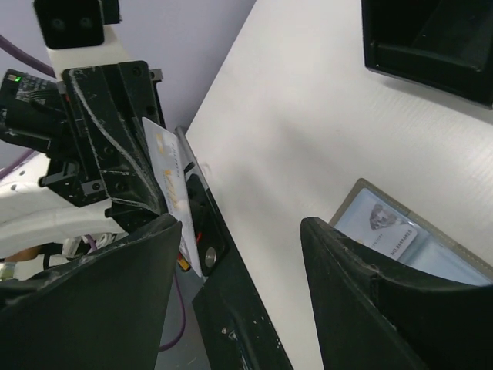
To get my fingers lined up with the pale card @ (168, 177), which way and how far do I move sideways? Answer: Left: 1.6 inches
Forward distance along the gripper's pointing direction, fingertips to the pale card @ (168, 177)? Answer: 1.1 inches
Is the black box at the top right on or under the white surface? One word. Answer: On
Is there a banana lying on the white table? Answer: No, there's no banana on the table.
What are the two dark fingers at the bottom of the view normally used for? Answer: Gripping and picking up objects
